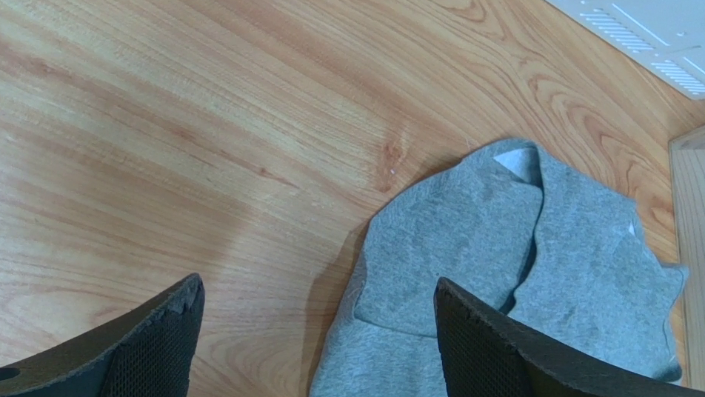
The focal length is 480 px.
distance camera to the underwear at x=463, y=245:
274 mm
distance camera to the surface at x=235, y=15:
206 mm
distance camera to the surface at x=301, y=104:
224 mm
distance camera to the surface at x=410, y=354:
264 mm
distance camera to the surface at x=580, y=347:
341 mm
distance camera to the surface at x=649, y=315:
380 mm
